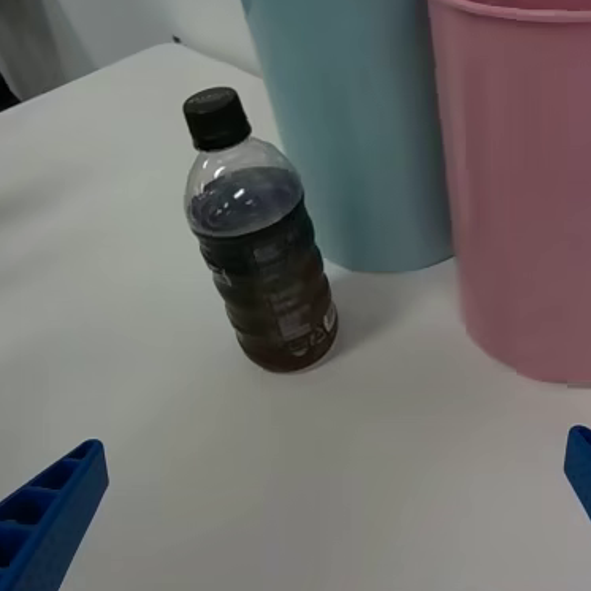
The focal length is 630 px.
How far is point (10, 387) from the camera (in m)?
0.453
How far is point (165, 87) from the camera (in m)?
0.829
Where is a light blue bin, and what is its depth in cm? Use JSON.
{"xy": [339, 29], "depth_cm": 34.7}
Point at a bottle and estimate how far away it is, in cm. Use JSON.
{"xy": [251, 216], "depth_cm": 33.3}
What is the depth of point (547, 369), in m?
0.364
